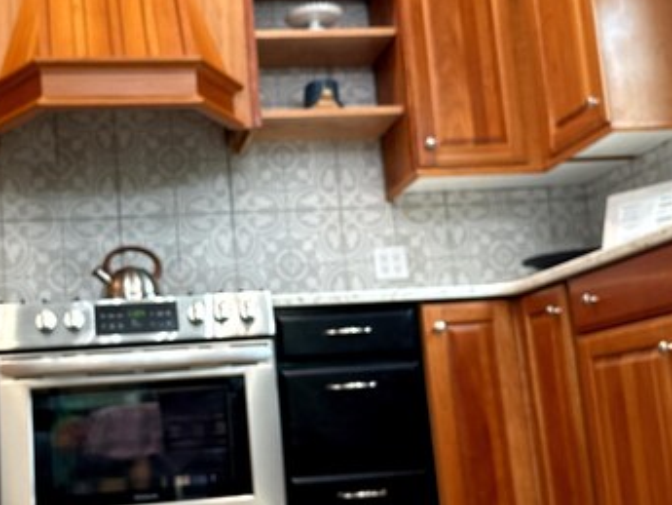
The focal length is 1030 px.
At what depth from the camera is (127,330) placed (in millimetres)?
2724

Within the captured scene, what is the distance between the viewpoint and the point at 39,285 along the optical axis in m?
3.23

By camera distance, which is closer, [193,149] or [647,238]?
[647,238]

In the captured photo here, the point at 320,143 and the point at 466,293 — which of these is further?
the point at 320,143

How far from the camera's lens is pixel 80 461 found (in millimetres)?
2654

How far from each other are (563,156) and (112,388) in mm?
1544

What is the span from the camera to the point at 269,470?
9.00 ft

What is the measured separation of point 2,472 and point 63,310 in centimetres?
45

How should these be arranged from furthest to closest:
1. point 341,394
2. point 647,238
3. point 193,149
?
point 193,149 > point 341,394 > point 647,238

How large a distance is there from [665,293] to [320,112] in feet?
4.41

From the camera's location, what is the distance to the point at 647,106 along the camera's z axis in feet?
9.87

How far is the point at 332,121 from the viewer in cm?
339

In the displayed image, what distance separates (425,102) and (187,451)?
1355 mm

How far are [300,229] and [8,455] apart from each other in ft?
4.33

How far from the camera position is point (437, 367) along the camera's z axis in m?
2.96

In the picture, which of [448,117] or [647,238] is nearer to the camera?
[647,238]

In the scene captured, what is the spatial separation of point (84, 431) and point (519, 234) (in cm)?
172

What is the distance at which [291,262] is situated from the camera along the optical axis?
11.4 feet

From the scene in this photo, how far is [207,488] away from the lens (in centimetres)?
272

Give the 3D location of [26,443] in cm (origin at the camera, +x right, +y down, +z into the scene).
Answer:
(-81, 50, 260)

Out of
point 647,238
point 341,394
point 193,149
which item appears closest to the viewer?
point 647,238

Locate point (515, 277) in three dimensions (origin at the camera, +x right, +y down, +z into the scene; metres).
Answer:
(0.61, 0.09, 3.61)

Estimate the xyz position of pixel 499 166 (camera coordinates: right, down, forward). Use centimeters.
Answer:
(51, -27, 335)
